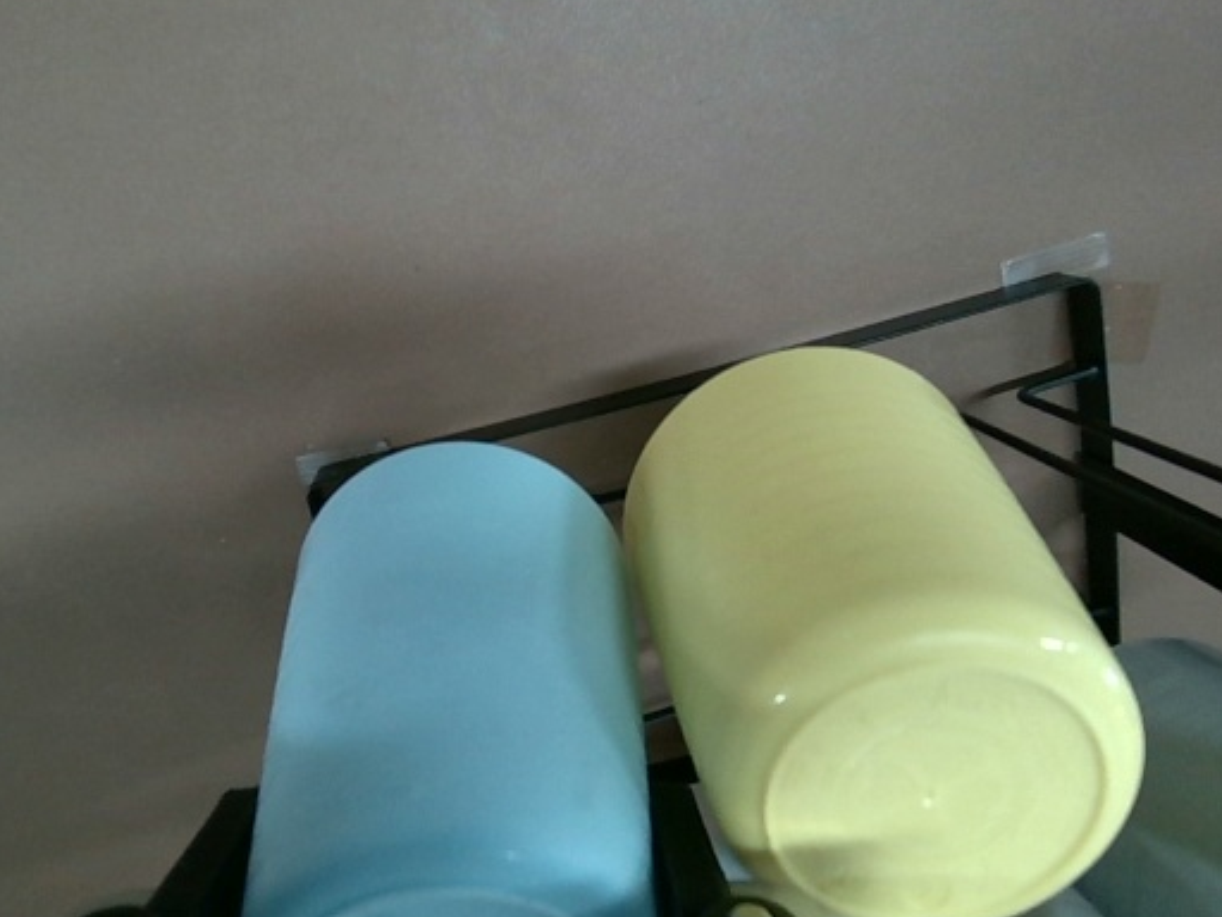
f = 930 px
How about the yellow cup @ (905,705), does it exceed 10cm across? no
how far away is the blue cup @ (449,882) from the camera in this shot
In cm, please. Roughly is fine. about 11cm
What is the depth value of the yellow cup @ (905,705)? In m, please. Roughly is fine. about 0.12m
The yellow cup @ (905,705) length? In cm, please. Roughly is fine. about 10cm
